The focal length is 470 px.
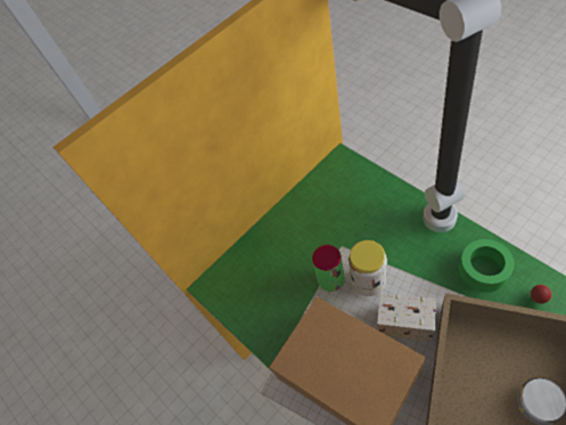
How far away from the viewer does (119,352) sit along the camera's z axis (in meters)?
1.812

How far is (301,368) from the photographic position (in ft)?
3.059

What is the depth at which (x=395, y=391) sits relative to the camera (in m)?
0.875

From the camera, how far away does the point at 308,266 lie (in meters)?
1.164

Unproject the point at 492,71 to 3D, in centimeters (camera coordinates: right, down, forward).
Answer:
(103.3, -69.5, 226.8)

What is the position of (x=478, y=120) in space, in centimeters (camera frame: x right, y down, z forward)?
(90.2, -42.4, 211.7)

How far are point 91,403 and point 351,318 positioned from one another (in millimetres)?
1220

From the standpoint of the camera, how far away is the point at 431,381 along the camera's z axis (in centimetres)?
96.3

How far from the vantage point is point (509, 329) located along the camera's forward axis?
987 millimetres

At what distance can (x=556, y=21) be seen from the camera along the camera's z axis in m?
2.382

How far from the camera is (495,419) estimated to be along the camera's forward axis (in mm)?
899

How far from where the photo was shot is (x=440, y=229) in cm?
113.4

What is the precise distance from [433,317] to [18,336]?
1.705 m

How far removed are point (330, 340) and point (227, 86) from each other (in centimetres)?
55.0

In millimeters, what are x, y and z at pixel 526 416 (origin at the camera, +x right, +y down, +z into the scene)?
(476, 398, 881)
